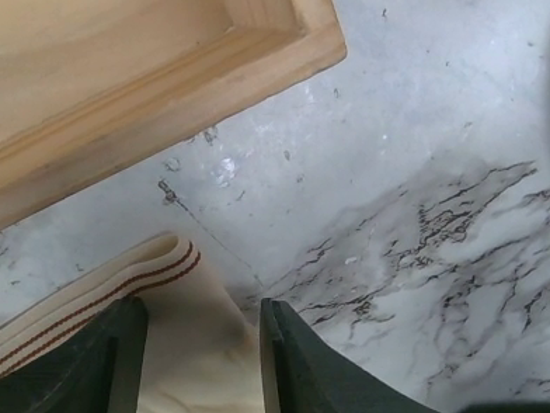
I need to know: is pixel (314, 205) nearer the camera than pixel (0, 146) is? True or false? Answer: false
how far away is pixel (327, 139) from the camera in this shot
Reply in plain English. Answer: Maybe 0.151 m.
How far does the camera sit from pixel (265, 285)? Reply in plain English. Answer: Around 0.161 m.
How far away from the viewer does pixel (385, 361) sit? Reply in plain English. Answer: It's about 0.184 m away.
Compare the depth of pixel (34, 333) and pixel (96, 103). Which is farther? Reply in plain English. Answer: Pixel (34, 333) is the more distant one.
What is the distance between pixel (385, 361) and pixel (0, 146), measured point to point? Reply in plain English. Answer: 0.134 m or so.
